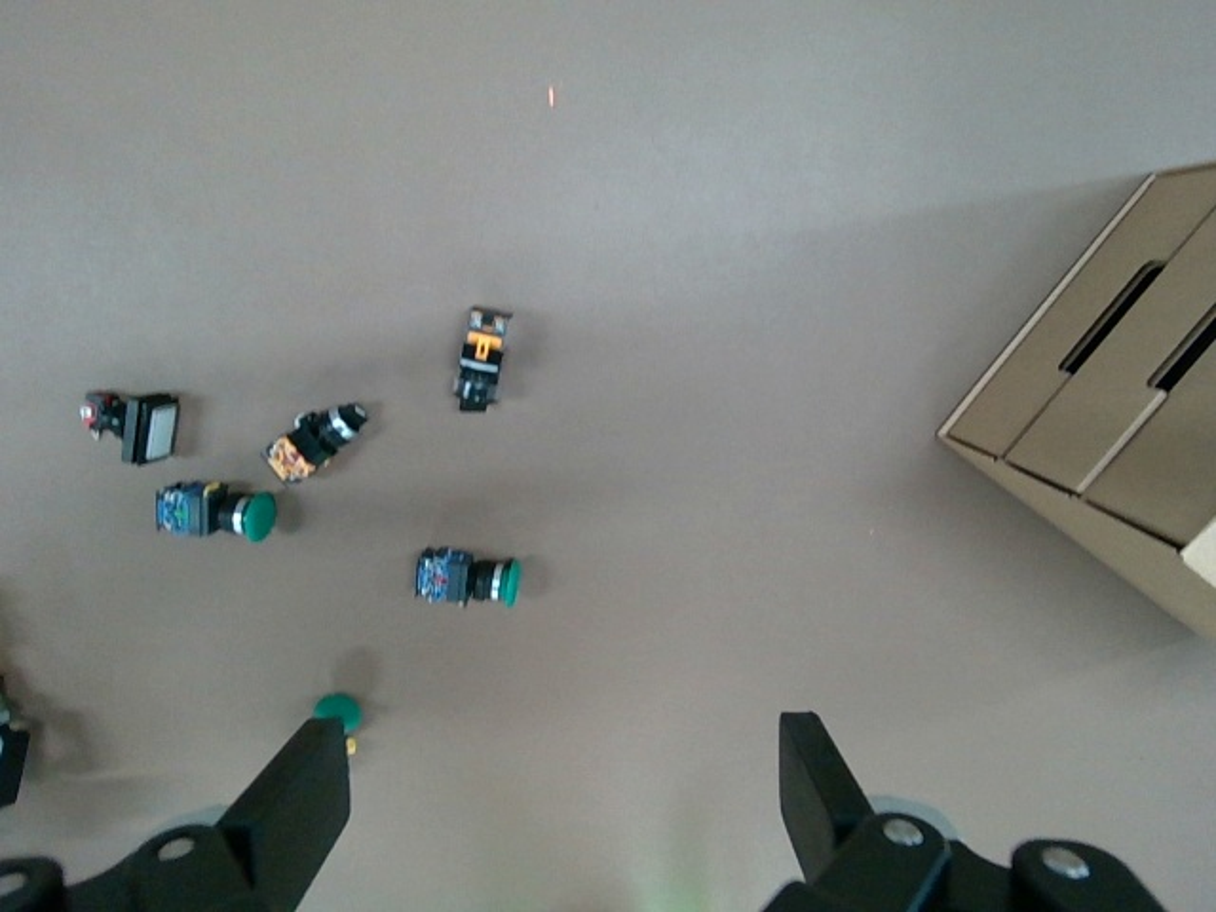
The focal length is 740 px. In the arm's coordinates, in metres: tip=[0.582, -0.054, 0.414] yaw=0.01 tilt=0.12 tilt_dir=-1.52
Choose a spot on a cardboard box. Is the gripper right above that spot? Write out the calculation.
Cardboard box: at (1091, 417)
Where the gripper would land: (590, 409)
Offset right in the picture ≈ 0.304 m
Offset up in the picture ≈ 0.015 m
Picture right, in the arm's axes = (cos(yaw), sin(yaw)) = (cos(0.01), sin(0.01)) = (1.000, 0.010)
Picture up, in the arm's axes = (-sin(yaw), cos(yaw)) = (-0.010, 1.000)
Move = offset right × picture right + offset up × picture up = 0.304 × (1.000, 0.010) + 0.015 × (-0.010, 1.000) = (0.304, 0.018) m
Target = tip + move = (0.582, -0.054) + (0.304, 0.018) = (0.886, -0.036) m
Length of the move = √(0.304² + 0.018²) = 0.305 m
Lined up (within 0.02 m)? 0.305 ≥ 0.02, so no
